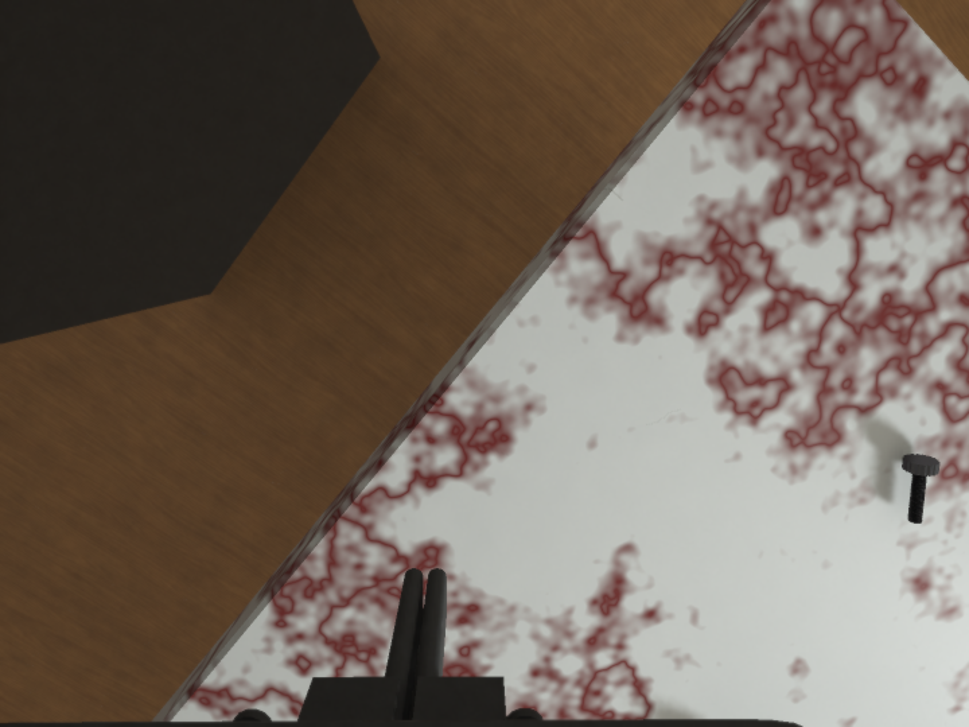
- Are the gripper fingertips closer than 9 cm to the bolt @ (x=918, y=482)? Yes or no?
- no
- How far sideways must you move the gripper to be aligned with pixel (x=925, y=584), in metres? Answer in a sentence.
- Centering the tool tip on pixel (x=925, y=584) calls for a sideways translation of 0.171 m to the right.
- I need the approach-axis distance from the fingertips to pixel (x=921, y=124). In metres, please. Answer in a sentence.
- Along where the gripper points, the separation between its tips and pixel (x=921, y=124) is 0.060 m.
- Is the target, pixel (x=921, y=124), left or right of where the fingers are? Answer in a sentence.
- Horizontally, pixel (x=921, y=124) is offset from the gripper to the right.
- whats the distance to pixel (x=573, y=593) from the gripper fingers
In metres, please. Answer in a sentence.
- Right now, pixel (x=573, y=593) is 0.086 m from the gripper tips.
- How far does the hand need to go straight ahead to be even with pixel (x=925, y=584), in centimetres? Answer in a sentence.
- The along-axis distance from the fingertips to pixel (x=925, y=584) works out to 6.1 cm.
